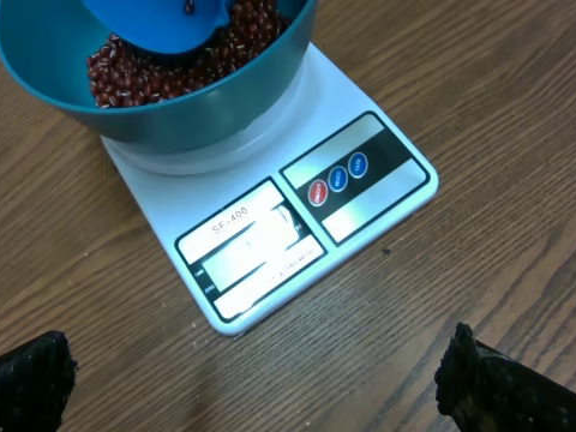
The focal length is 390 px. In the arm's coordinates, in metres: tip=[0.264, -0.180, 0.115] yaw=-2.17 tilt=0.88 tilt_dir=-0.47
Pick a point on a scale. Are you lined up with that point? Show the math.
Scale: pixel (267, 204)
Going straight down, the gripper lands at: (296, 373)
Offset right in the image: about -0.013 m
Offset up in the image: about 0.089 m
Image right, in the arm's axes = (cos(yaw), sin(yaw)) = (cos(-2.17), sin(-2.17)) = (-0.564, -0.826)
Image up, in the arm's axes = (-sin(yaw), cos(yaw)) = (0.826, -0.564)
Move = offset right * image right + offset up * image up = -0.013 * (-0.564, -0.826) + 0.089 * (0.826, -0.564) = (0.081, -0.039) m
Goal = tip + move = (0.264, -0.180) + (0.081, -0.039) = (0.345, -0.219) m
Length of the move = sqrt(0.081^2 + (-0.039)^2) = 0.090 m
Lined up (within 0.02 m)? 0.090 >= 0.02, so no
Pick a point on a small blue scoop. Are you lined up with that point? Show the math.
Small blue scoop: pixel (165, 25)
Going straight down, the gripper lands at: (296, 373)
Offset right in the image: about -0.058 m
Offset up in the image: about 0.164 m
Image right, in the arm's axes = (cos(yaw), sin(yaw)) = (cos(-2.17), sin(-2.17)) = (-0.564, -0.826)
Image up, in the arm's axes = (-sin(yaw), cos(yaw)) = (0.826, -0.564)
Move = offset right * image right + offset up * image up = -0.058 * (-0.564, -0.826) + 0.164 * (0.826, -0.564) = (0.168, -0.045) m
Goal = tip + move = (0.264, -0.180) + (0.168, -0.045) = (0.432, -0.225) m
Length of the move = sqrt(0.168^2 + (-0.045)^2) = 0.174 m
Lined up (within 0.02 m)? 0.174 >= 0.02, so no
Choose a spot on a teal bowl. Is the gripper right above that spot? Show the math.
Teal bowl: pixel (51, 34)
Going straight down, the gripper lands at: (296, 373)
Offset right in the image: about -0.131 m
Offset up in the image: about 0.178 m
Image right, in the arm's axes = (cos(yaw), sin(yaw)) = (cos(-2.17), sin(-2.17)) = (-0.564, -0.826)
Image up, in the arm's axes = (-sin(yaw), cos(yaw)) = (0.826, -0.564)
Move = offset right * image right + offset up * image up = -0.131 * (-0.564, -0.826) + 0.178 * (0.826, -0.564) = (0.221, 0.008) m
Goal = tip + move = (0.264, -0.180) + (0.221, 0.008) = (0.485, -0.172) m
Length of the move = sqrt(0.221^2 + 0.008^2) = 0.221 m
Lined up (within 0.02 m)? 0.221 >= 0.02, so no
